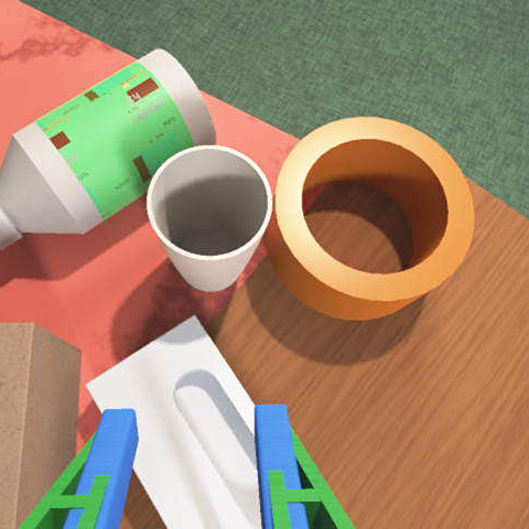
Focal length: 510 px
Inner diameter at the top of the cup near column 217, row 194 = 51mm
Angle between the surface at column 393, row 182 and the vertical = 0 degrees
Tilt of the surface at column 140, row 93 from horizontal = 3 degrees
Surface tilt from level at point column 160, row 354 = 0 degrees
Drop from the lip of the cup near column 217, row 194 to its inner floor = 77mm
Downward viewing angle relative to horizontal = 72 degrees
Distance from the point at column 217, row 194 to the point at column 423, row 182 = 115mm
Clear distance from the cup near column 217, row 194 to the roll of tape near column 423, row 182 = 10mm
